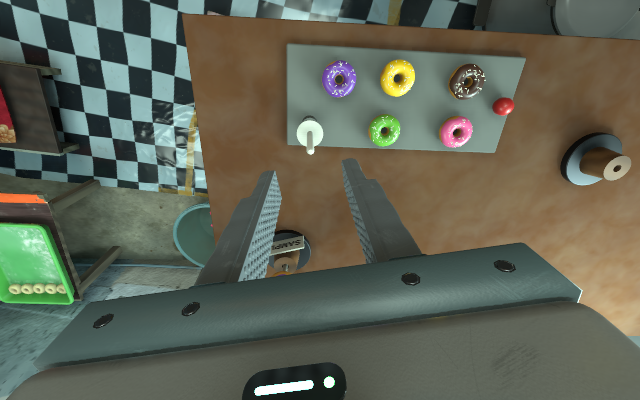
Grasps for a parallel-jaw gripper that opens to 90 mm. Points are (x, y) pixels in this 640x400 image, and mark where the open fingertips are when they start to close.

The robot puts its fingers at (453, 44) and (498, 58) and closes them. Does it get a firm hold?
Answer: No

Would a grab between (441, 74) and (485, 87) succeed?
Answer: Yes

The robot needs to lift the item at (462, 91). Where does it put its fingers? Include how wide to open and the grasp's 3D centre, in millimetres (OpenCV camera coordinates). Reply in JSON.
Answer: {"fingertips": [[455, 106], [470, 55]], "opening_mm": 68, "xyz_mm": [205, -170, 394]}

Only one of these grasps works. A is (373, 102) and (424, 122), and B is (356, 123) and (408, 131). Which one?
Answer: B

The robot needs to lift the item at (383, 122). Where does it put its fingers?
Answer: [[367, 146], [398, 109]]

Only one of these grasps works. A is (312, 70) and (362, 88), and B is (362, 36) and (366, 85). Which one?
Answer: A

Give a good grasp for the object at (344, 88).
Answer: [[330, 102], [346, 52]]

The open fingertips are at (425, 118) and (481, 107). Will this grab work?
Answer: No

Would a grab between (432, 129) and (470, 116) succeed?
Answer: Yes

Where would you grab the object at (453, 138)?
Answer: [[440, 150], [464, 109]]

